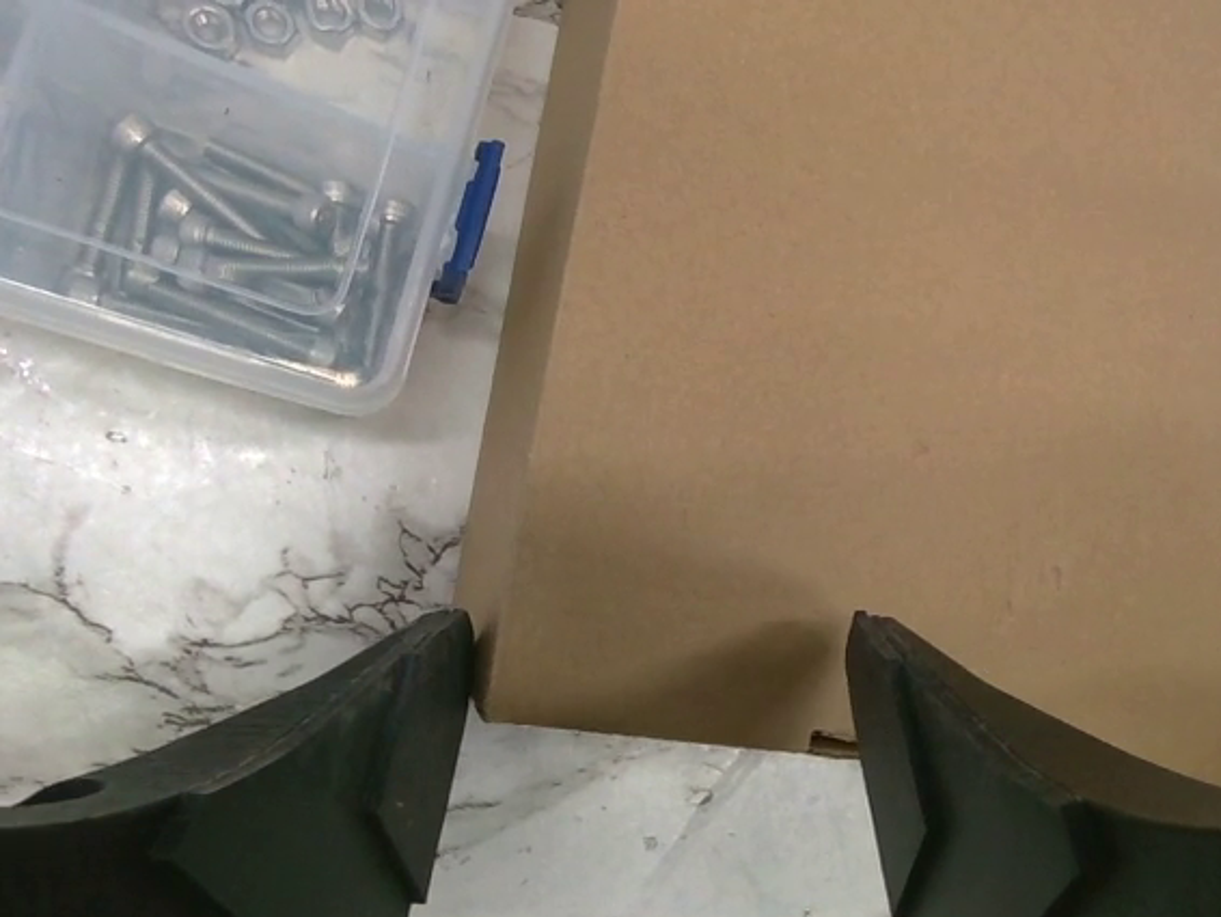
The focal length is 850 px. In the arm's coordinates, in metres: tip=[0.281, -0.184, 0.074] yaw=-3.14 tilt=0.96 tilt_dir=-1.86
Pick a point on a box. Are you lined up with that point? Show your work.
Box: at (231, 178)
Spot straight below the gripper: (659, 635)
Error right in the picture ≈ -0.074 m
Error up in the picture ≈ 0.091 m
Picture right, in the arm's axes = (cos(yaw), sin(yaw)) = (cos(-3.14), sin(-3.14)) = (-1.000, -0.002)
Picture up, in the arm's axes = (-sin(yaw), cos(yaw)) = (0.002, -1.000)
Move = error right × picture right + error up × picture up = -0.074 × (-1.000, -0.002) + 0.091 × (0.002, -1.000) = (0.074, -0.091) m
Goal = tip + move = (0.281, -0.184) + (0.074, -0.091) = (0.355, -0.275) m
Distance to move = √(0.074² + (-0.091)²) = 0.117 m
Lined up (within 0.02 m)? 0.117 ≥ 0.02, so no
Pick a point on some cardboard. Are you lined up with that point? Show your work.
Cardboard: at (913, 307)
Spot straight below the gripper: (659, 635)
Error right in the picture ≈ 0.050 m
Error up in the picture ≈ 0.062 m
Picture right, in the arm's axes = (cos(yaw), sin(yaw)) = (cos(-3.14), sin(-3.14)) = (-1.000, -0.002)
Picture up, in the arm's axes = (-sin(yaw), cos(yaw)) = (0.002, -1.000)
Move = error right × picture right + error up × picture up = 0.050 × (-1.000, -0.002) + 0.062 × (0.002, -1.000) = (-0.050, -0.062) m
Goal = tip + move = (0.281, -0.184) + (-0.050, -0.062) = (0.231, -0.246) m
Distance to move = √((-0.050)² + (-0.062)²) = 0.080 m
Lined up (within 0.02 m)? 0.080 ≥ 0.02, so no
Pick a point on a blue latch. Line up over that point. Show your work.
Blue latch: at (482, 188)
Spot straight below the gripper: (659, 635)
Error right in the picture ≈ -0.029 m
Error up in the picture ≈ 0.082 m
Picture right, in the arm's axes = (cos(yaw), sin(yaw)) = (cos(-3.14), sin(-3.14)) = (-1.000, -0.002)
Picture up, in the arm's axes = (-sin(yaw), cos(yaw)) = (0.002, -1.000)
Move = error right × picture right + error up × picture up = -0.029 × (-1.000, -0.002) + 0.082 × (0.002, -1.000) = (0.029, -0.082) m
Goal = tip + move = (0.281, -0.184) + (0.029, -0.082) = (0.310, -0.266) m
Distance to move = √(0.029² + (-0.082)²) = 0.087 m
Lined up before the move (within 0.02 m)? 0.087 ≥ 0.02, so no
